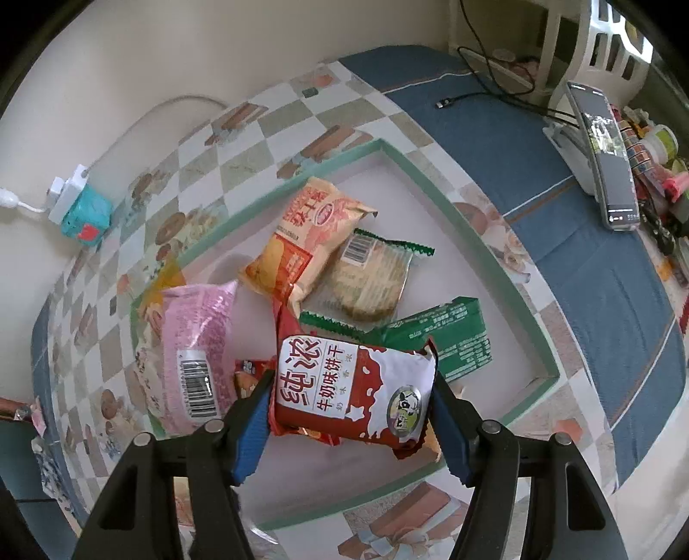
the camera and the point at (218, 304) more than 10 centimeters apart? Yes
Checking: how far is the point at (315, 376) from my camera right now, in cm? 10.0 centimeters
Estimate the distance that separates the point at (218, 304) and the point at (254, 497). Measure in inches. 6.2 inches
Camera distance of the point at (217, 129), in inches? 11.6 inches
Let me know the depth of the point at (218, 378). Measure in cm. 12.6 centimeters
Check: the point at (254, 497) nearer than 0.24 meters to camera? Yes
